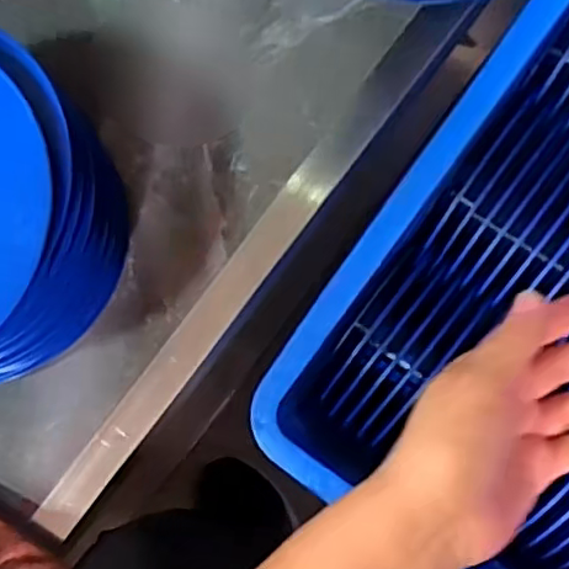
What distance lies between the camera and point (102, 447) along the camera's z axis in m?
0.415

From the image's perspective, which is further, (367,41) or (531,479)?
(367,41)

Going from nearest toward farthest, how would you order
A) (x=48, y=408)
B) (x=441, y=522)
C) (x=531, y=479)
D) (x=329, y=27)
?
(x=441, y=522) → (x=531, y=479) → (x=48, y=408) → (x=329, y=27)

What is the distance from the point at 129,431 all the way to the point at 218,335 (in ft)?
0.252

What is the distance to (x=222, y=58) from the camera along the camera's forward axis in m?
0.468

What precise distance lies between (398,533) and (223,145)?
25.5 centimetres

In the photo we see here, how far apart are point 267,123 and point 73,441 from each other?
0.730 feet

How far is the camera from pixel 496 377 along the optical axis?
33.4 centimetres

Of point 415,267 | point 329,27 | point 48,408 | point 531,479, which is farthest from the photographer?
point 415,267

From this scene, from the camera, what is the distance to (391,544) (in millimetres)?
305

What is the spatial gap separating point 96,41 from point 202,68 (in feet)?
0.229

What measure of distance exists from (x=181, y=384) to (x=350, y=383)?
0.479 feet

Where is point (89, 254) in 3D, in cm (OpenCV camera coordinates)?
(-10.2, -1.5, 38.1)

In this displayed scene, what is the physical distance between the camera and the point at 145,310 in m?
0.437

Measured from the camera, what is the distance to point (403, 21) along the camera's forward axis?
472 mm

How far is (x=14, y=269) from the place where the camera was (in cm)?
33.6

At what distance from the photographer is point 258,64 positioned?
0.463m

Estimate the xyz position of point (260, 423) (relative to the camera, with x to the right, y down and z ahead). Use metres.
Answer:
(-0.016, 0.092, 0.479)

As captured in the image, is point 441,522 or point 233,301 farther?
point 233,301

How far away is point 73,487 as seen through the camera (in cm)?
40.9

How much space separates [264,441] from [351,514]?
6.79 inches

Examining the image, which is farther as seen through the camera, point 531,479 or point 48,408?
point 48,408

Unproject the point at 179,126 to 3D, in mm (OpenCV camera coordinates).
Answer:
(-65, -93, 459)
